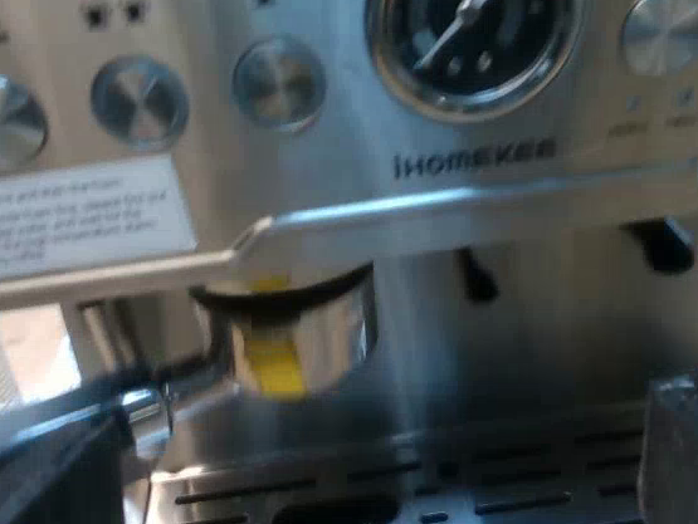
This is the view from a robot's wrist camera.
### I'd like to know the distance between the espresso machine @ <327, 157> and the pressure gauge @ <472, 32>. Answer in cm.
4.3 cm or so.

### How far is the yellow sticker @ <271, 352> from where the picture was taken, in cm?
Looks like 23.8 cm.

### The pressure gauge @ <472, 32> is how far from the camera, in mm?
It's about 175 mm away.

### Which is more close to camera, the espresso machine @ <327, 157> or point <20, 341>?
The nearer one is the espresso machine @ <327, 157>.

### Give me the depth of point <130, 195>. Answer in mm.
Close to 183 mm.

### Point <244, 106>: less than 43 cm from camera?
yes

